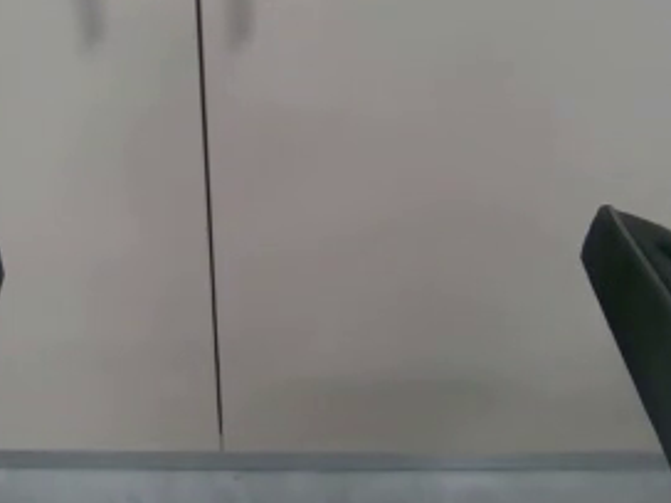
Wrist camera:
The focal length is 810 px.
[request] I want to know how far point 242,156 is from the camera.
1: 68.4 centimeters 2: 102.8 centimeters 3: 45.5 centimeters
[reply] 3: 45.5 centimeters
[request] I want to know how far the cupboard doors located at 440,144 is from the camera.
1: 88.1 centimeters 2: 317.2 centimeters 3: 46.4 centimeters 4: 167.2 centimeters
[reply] 3: 46.4 centimeters
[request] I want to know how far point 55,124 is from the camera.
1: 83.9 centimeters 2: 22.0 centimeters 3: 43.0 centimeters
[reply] 3: 43.0 centimeters
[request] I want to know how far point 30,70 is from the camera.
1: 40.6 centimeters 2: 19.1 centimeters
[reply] 1: 40.6 centimeters
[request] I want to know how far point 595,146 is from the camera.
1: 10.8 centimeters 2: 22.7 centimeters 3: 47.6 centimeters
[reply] 3: 47.6 centimeters
